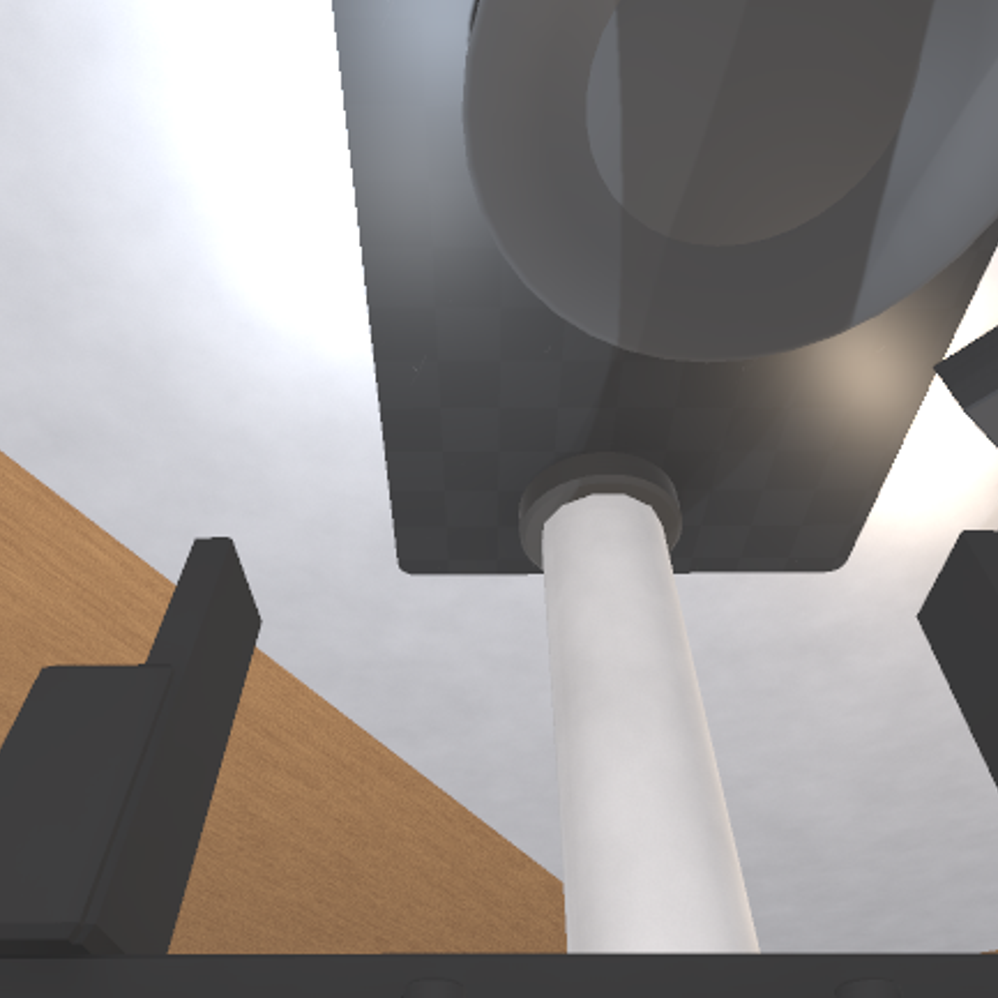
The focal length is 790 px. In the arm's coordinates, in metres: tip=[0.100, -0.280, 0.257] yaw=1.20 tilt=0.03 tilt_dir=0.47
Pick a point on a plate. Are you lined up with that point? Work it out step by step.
Plate: pixel (766, 100)
Going straight down, the gripper lands at: (525, 65)
Error right in the picture ≈ 0.090 m
Error up in the picture ≈ -0.018 m
Picture right, in the arm's axes = (cos(yaw), sin(yaw)) = (cos(1.20), sin(1.20)) = (0.362, 0.932)
Picture up, in the arm's axes = (-sin(yaw), cos(yaw)) = (-0.932, 0.362)
Move = error right × picture right + error up × picture up = 0.090 × (0.362, 0.932) + (-0.018) × (-0.932, 0.362) = (0.049, 0.077) m
Target = tip + move = (0.100, -0.280) + (0.049, 0.077) = (0.149, -0.203) m
Length of the move = √(0.049² + 0.077²) = 0.091 m
Lined up (within 0.02 m)? 0.091 ≥ 0.02, so no
